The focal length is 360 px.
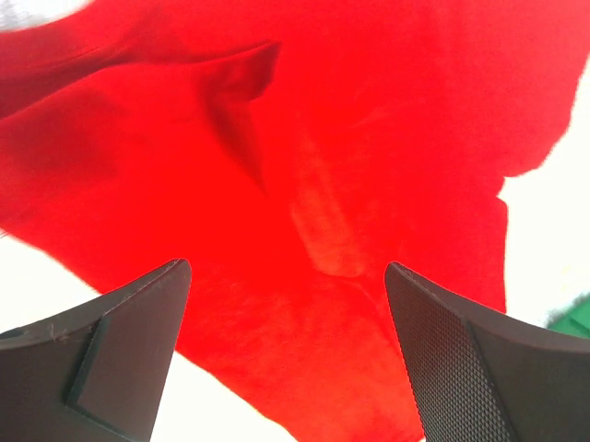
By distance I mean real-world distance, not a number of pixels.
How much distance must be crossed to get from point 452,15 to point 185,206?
0.201 metres

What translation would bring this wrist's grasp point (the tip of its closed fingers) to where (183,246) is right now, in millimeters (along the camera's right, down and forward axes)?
(-63, -4, 74)

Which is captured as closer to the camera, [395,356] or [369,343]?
[369,343]

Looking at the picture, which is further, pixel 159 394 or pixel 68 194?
pixel 68 194

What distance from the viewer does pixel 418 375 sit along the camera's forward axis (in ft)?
0.366

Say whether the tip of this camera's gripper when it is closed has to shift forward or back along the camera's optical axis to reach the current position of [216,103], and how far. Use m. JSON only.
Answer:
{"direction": "forward", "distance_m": 0.037}

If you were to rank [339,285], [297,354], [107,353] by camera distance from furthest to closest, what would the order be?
[297,354] > [339,285] > [107,353]

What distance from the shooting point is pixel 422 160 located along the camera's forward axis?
0.270 m

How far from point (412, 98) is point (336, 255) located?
0.122 meters

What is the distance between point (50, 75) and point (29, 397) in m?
0.147

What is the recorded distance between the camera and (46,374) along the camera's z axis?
0.064 metres

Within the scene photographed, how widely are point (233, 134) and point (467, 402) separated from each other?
163 millimetres

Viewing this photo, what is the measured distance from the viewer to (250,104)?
191mm

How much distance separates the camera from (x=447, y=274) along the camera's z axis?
358mm

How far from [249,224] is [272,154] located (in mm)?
50

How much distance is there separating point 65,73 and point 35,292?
121mm

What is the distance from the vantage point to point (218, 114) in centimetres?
19.0

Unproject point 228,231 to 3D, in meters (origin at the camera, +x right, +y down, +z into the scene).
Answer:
(-0.038, 0.005, 0.231)

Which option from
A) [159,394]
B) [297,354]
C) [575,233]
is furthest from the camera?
[575,233]

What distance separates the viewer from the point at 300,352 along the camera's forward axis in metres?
0.320

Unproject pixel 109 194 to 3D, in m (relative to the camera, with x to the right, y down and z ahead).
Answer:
(-0.095, -0.016, 0.191)

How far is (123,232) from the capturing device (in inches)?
8.03

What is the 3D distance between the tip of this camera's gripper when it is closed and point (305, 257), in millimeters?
116

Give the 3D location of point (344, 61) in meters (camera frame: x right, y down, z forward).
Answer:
(0.032, -0.093, 0.205)

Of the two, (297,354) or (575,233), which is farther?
(575,233)

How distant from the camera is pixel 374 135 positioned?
0.242 metres

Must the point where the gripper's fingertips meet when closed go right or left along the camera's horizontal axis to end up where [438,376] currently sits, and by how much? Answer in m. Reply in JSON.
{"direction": "right", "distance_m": 0.042}
